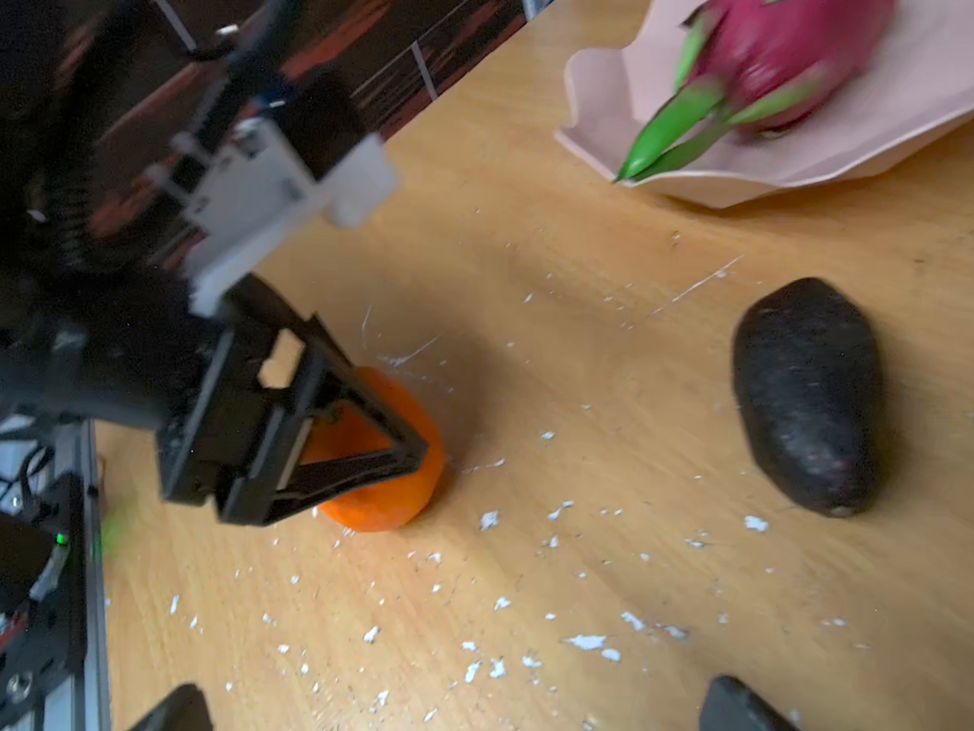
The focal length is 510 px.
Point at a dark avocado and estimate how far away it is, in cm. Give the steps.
Location: (804, 352)
Edges: (808, 277), (808, 508)
Apparent span = 508 - 277 = 231 px
Actual span: about 9.0 cm
Depth = focal length * actual span / apparent span = 510 * 9.0 / 231 = 19.9 cm
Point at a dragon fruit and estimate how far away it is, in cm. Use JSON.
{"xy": [789, 27], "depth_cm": 26.2}
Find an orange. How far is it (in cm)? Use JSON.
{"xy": [376, 508], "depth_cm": 24.5}
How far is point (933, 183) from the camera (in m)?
0.26
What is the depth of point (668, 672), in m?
0.19
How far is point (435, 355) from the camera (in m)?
0.35
